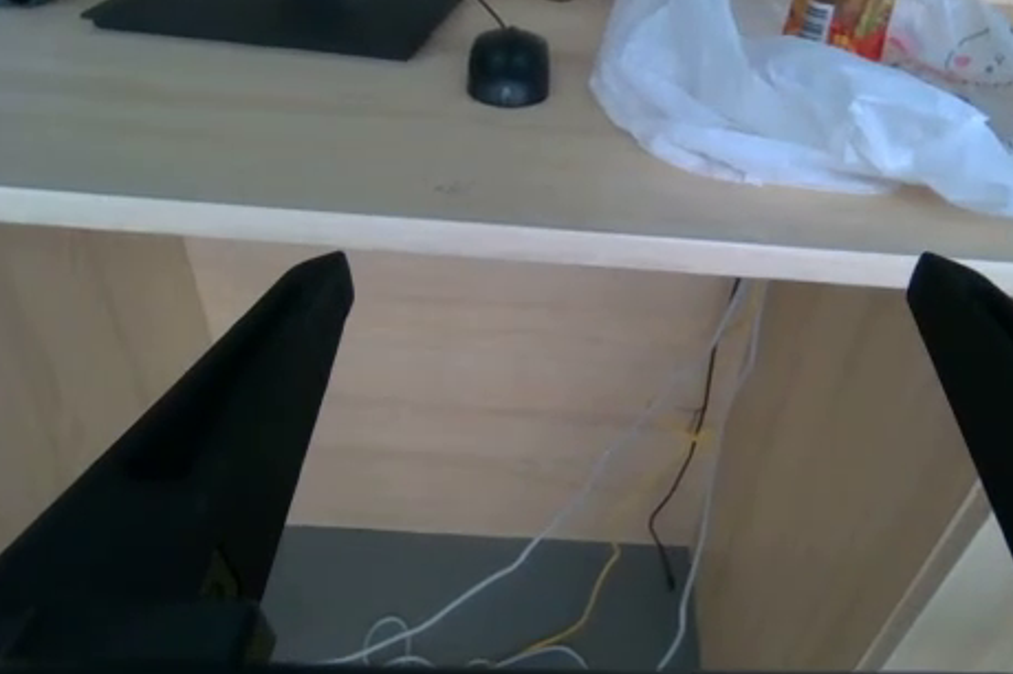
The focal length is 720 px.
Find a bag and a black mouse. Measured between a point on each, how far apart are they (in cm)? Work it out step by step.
Bag: pixel (752, 104), depth ≈ 36.0 cm
Black mouse: pixel (507, 80), depth ≈ 42.5 cm
Gap across the image ≈ 13.3 cm
Depth gap = 42.5 − 36.0 = 6.5 cm
Straight-line distance = √(gap across the image² + depth gap²) = √(13.3² + 6.5²) = 14.8 cm
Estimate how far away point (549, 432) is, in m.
1.073
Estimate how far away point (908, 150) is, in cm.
32.2
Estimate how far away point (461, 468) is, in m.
1.129
